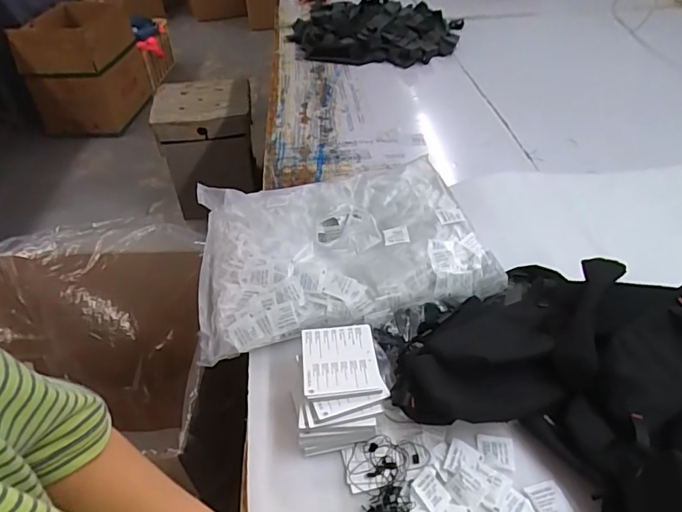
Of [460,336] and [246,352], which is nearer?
[460,336]

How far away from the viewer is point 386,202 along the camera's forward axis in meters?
0.878

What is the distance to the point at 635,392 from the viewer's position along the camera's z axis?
55.4cm

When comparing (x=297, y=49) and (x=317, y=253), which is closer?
(x=317, y=253)

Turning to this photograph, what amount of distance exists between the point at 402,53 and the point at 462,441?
1.523 metres

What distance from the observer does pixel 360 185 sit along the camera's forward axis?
0.942 m

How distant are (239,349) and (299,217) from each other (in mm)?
264

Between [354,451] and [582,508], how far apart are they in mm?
257

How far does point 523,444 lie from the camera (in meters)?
0.590

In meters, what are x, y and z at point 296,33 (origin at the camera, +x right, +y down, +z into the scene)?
(-0.198, -0.993, 2.142)

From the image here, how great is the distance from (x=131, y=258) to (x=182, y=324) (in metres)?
0.194

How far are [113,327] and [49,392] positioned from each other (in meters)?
0.899

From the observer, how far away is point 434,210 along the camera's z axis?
0.834 metres

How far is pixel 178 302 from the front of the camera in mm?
1137

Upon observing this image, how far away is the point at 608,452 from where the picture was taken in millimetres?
526

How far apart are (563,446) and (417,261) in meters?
0.310

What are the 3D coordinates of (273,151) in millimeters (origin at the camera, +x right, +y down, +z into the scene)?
(-169, -259, 1192)

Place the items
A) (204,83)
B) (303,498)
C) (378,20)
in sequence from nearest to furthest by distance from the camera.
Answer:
(303,498)
(378,20)
(204,83)

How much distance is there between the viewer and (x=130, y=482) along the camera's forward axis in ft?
0.949

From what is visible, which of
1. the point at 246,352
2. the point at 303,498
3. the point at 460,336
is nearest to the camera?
the point at 303,498

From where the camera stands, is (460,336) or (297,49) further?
(297,49)

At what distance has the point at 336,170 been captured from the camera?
44.22 inches

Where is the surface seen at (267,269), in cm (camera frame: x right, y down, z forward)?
(-11.1, 2.0, 72.3)
